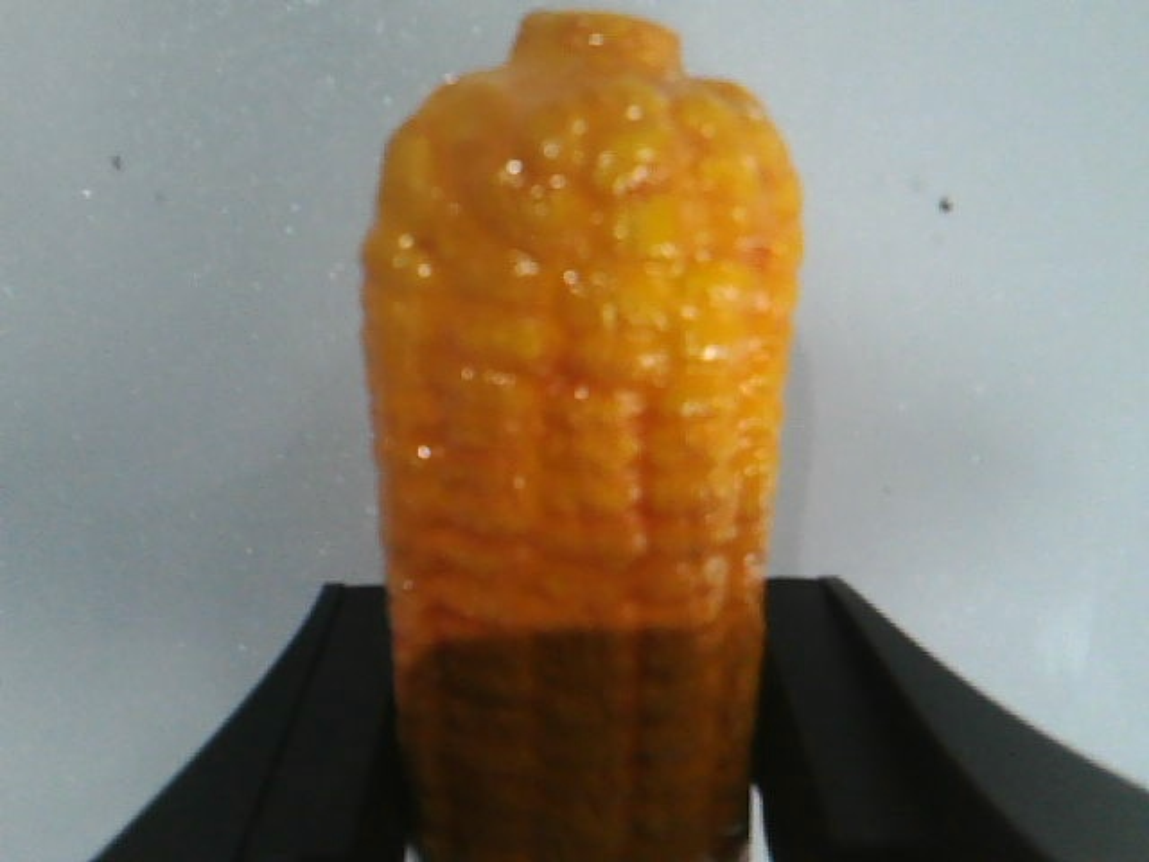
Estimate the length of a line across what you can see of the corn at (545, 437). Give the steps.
Real span ≈ 3.8 cm
Edge pixels: (376, 437), (778, 437)
Apparent span = 778 - 376 = 402 px
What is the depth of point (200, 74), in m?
0.118
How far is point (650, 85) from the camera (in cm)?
7.7
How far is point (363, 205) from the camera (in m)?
0.121
